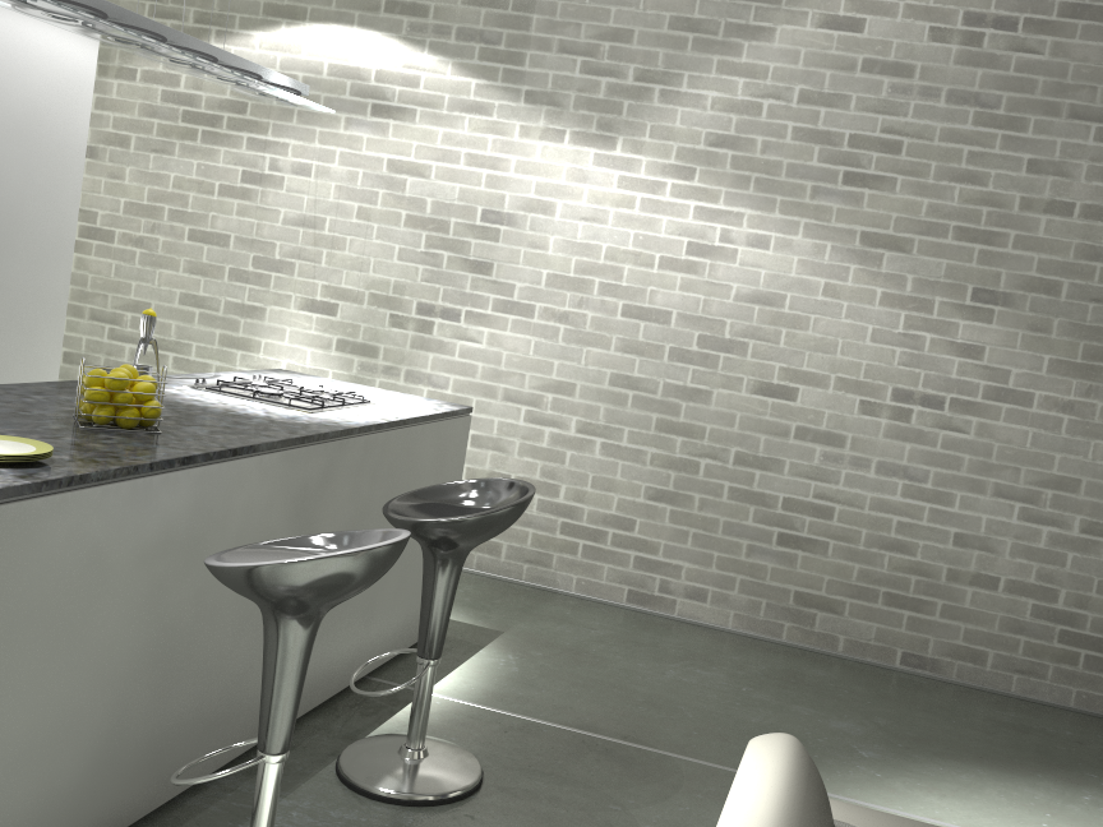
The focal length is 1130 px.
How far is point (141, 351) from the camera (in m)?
3.471
